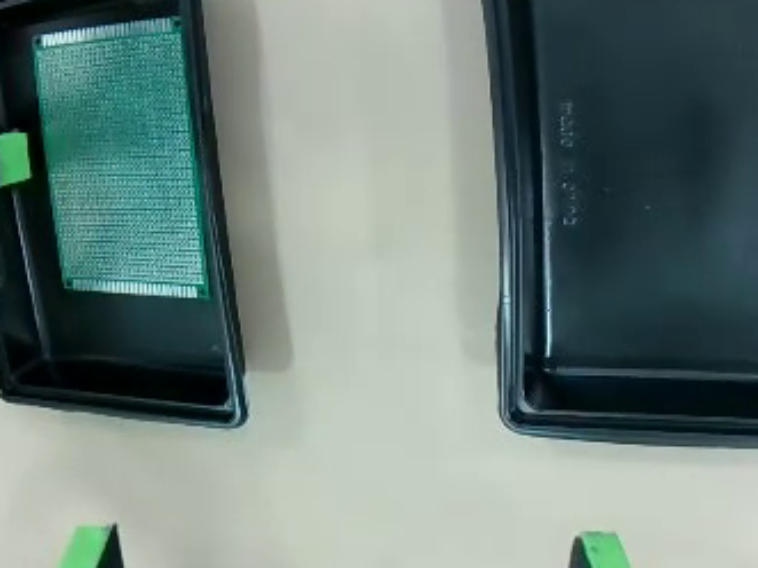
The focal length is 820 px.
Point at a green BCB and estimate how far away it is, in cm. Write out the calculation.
Pixel: (122, 161)
Edges: (105, 26), (138, 295)
Span in pixels = √((138 − 105)² + (295 − 26)²) = 271 px
Real span ≈ 11.9 cm
Distance from the camera = focal length × real span ÷ span in pixels = 820 × 11.9 ÷ 271 = 36.0 cm
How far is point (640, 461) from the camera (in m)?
0.30
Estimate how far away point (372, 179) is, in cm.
30.6
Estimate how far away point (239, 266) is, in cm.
34.0
